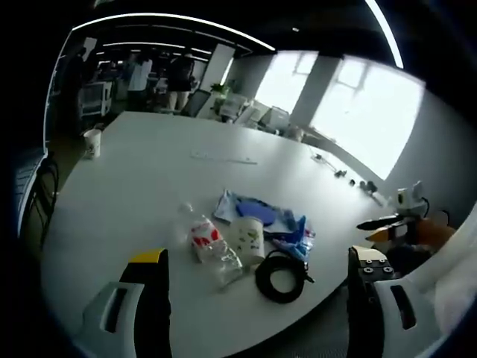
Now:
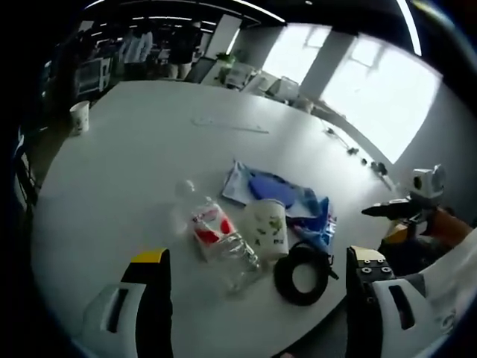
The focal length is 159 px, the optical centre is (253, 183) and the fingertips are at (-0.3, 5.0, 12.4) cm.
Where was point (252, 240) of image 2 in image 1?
[235, 246]
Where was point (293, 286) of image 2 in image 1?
[272, 286]
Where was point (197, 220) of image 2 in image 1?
[194, 230]
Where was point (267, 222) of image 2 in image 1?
[246, 233]
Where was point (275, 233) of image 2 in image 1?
[252, 241]
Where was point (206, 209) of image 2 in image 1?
[201, 223]
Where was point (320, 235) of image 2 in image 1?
[295, 246]
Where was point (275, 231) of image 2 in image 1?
[252, 240]
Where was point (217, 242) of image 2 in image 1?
[208, 245]
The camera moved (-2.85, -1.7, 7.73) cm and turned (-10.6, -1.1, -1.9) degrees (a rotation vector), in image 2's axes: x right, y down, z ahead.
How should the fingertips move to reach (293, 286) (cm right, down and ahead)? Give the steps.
Match in image 1: (272, 286)
Lens distortion: noticeable, but triangulation still works here
Without the rotation = (272, 286) rotated by (10.6, 1.1, 1.9) degrees = (271, 249)
Shift in y = 249 − 286 = -37 px
Pixels from centre = 249 − 183 = 66 px
Depth = (focal length × move down − pixels from centre × move ahead) ÷ shift = (159 × (-1.7) − 66 × 7.73) ÷ (-37) = (-270.3 − 510.18) ÷ (-37) = -780.48 ÷ (-37) = 21.1 cm
Right of the camera ≈ 6.3 cm
Down from the camera ≈ 16.4 cm
From the fingertips = (right, down, depth) − fingertips = (6.3, 16.4, 21.1) − (-0.3, 5.0, 12.4) = (6.6, 11.4, 8.7) cm
Between the fingers? no
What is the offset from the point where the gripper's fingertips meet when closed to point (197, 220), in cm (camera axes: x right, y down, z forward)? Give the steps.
Match in image 1: (194, 230)
Lens distortion: too large to triangulate
Estimated depth ≈ 18.5 cm
Right of the camera ≈ -7.1 cm
Down from the camera ≈ 4.6 cm
From the fingertips = (right, down, depth) − fingertips = (-7.1, 4.6, 18.5) − (-0.3, 5.0, 12.4) = (-6.8, -0.4, 6.1) cm
Between the fingers? no
